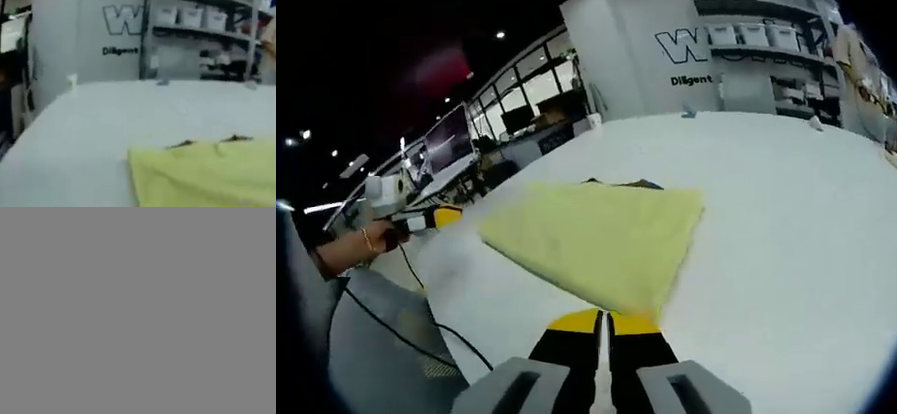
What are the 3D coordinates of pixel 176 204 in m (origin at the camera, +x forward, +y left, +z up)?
(0.212, -0.046, -0.133)

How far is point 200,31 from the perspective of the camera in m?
2.24

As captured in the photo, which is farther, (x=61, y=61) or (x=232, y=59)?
(x=232, y=59)

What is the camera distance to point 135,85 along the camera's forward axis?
95.7cm

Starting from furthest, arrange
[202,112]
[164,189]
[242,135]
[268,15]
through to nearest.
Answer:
[268,15] > [202,112] > [242,135] > [164,189]

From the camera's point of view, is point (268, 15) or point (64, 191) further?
point (268, 15)

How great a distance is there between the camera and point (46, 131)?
45.9cm

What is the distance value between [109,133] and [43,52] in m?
2.36

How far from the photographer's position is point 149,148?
0.36 metres

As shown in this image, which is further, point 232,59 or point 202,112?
point 232,59

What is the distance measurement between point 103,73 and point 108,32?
607 mm

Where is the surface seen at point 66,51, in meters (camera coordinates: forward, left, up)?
(2.374, 1.042, 0.742)

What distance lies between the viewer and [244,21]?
258.0 centimetres

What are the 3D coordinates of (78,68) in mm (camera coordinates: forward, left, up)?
(2531, 885, 514)

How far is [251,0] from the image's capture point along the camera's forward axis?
7.434ft

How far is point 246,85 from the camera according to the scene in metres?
1.11

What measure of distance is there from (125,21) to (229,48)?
184.0 centimetres

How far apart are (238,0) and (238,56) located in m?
1.13

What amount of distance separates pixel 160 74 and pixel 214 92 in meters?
1.14

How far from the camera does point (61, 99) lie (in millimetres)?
759

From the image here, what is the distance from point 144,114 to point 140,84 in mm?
469

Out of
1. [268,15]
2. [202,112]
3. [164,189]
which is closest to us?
[164,189]

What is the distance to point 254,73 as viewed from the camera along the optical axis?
2.53m
